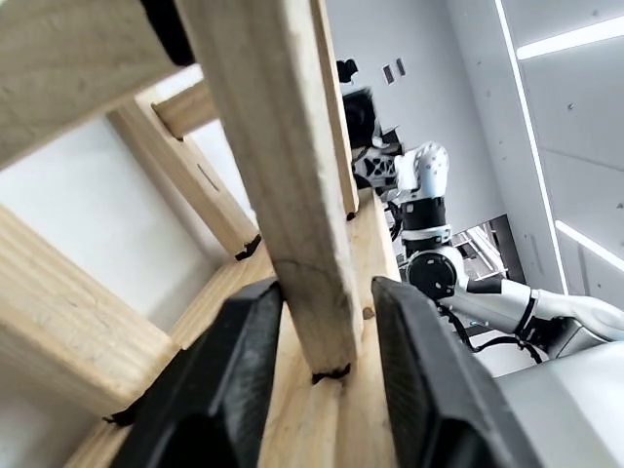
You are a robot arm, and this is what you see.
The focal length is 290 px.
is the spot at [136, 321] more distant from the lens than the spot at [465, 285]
No.
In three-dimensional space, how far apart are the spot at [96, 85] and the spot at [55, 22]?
13 millimeters.
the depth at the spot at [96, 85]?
69 millimeters.
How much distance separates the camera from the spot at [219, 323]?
67 millimeters.
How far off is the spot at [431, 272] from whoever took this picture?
389 millimeters.
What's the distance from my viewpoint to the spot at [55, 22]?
62 millimeters.
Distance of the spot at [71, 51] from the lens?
65 millimeters.
